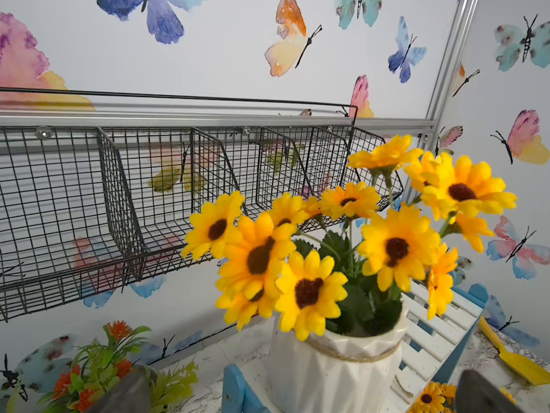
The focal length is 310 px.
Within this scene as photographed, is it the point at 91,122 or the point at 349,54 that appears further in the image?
the point at 349,54

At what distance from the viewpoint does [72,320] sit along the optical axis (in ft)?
1.532

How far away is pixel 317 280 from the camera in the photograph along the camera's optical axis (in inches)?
5.92

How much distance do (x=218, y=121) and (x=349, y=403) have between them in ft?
1.208

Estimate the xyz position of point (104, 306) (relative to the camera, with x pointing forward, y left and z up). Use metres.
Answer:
(0.488, 0.254, -0.141)

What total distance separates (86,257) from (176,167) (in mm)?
164

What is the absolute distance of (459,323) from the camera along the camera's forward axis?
32.2 cm

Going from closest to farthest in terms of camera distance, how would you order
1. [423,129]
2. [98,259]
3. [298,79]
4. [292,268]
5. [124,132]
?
[292,268] → [124,132] → [98,259] → [298,79] → [423,129]

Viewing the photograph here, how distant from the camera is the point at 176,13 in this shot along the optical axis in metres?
0.395

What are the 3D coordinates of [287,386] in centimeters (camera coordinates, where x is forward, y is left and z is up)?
(20.4, -0.9, -11.0)

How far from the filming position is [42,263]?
414mm

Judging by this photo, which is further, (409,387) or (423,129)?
(423,129)

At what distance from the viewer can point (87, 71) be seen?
0.364m

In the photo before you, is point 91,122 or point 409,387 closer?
point 409,387

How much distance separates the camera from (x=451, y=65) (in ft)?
2.551

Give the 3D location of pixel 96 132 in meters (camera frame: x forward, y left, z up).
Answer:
(0.371, 0.202, 0.079)

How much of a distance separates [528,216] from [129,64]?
86.6 cm

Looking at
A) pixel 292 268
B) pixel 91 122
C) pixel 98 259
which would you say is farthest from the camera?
pixel 98 259

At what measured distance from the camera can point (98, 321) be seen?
490 mm

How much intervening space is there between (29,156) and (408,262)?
38.9 cm

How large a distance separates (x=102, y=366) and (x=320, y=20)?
55.1 centimetres

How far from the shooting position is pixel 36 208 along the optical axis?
1.241 feet

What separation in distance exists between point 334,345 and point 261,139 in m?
0.383
